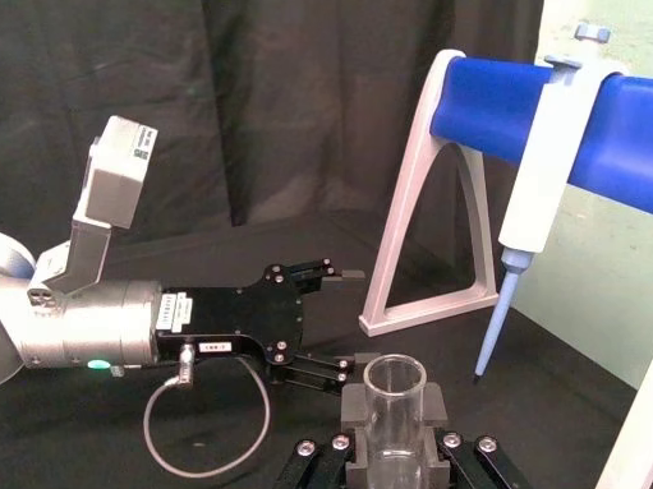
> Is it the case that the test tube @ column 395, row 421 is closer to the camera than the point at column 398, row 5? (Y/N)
Y
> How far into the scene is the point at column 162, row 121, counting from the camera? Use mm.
686
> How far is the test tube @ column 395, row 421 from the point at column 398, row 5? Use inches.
28.0
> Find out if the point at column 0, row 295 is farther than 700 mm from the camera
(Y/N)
N
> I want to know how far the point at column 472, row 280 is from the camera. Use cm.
62.4
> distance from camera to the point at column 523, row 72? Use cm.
35.1
